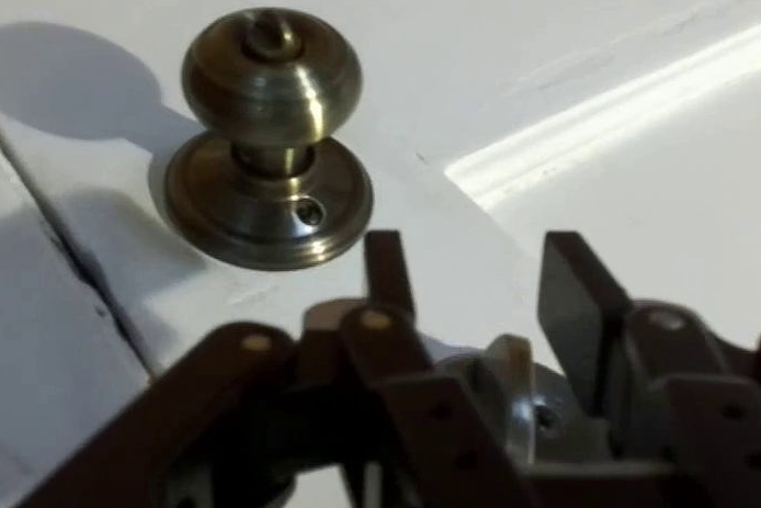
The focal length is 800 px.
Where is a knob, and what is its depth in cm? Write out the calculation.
Location: (268, 187)
Edges: (268, 8), (268, 269)
Size in pixels = 269 − 8 = 261 px
Actual size ≈ 7.8 cm
Depth = focal length × actual size ÷ size in pixels = 800 × 7.8 ÷ 261 = 23.9 cm
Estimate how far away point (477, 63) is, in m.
0.347
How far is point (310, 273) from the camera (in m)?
0.249
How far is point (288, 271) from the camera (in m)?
0.248
